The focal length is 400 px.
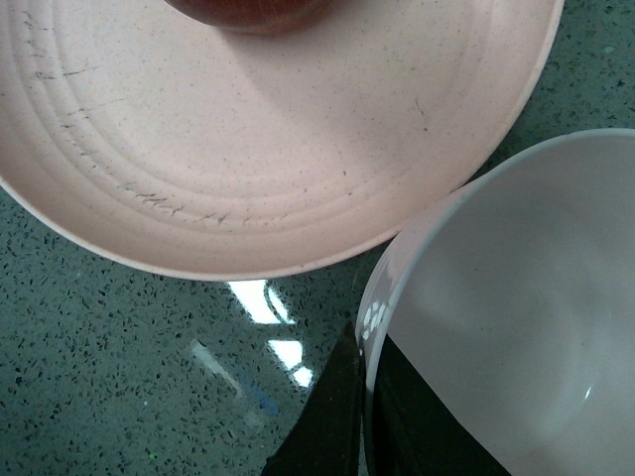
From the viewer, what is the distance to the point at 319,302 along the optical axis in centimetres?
16.2

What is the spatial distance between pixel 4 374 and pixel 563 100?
26.3cm

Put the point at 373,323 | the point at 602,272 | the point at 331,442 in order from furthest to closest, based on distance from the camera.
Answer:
the point at 602,272 > the point at 373,323 > the point at 331,442

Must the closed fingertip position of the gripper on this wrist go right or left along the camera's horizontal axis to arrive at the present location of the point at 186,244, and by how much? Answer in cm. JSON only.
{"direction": "left", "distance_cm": 5.7}

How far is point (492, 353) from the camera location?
0.465 feet

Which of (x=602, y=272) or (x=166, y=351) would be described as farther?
(x=166, y=351)

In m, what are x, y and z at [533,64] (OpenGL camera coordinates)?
(0.070, 0.058, -0.128)

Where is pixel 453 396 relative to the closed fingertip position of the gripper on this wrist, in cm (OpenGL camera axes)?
(4.0, -3.1, -3.8)

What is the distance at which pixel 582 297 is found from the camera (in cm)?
13.9

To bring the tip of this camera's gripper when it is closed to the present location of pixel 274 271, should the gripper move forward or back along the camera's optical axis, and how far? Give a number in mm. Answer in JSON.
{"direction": "forward", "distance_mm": 33}

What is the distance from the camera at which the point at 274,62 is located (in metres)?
0.162

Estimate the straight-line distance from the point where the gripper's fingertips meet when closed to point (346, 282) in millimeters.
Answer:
62

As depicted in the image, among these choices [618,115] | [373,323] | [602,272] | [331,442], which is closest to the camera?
[331,442]

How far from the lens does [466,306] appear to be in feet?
0.458

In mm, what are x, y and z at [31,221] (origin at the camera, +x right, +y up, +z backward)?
(-129, 9, -175)

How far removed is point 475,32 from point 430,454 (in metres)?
0.152

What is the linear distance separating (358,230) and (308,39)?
8.4 cm

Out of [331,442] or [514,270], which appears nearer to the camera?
[331,442]

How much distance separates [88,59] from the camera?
168 mm

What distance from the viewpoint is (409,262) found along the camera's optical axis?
0.267 ft

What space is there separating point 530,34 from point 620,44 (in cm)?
5.5

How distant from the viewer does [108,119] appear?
166 millimetres

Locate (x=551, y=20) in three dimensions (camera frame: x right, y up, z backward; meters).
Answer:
(0.075, 0.072, -0.126)

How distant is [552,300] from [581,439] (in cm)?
4.8

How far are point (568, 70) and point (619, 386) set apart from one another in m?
0.122

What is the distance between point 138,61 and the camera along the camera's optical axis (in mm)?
166

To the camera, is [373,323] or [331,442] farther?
[373,323]
